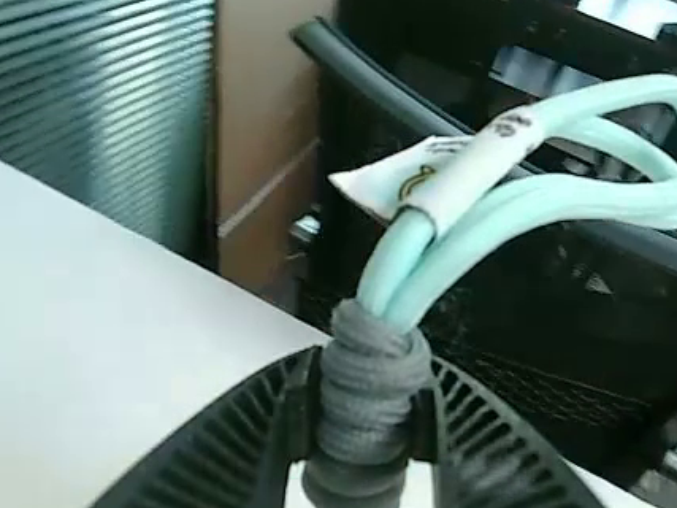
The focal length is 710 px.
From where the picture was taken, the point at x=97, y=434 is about 47.6cm away.
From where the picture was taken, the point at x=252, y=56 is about 121.4cm away.
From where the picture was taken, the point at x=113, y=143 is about 113.9cm away.
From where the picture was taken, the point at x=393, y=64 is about 169.4cm away.
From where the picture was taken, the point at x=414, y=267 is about 12.5cm away.
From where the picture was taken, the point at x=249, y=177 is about 136.3cm away.
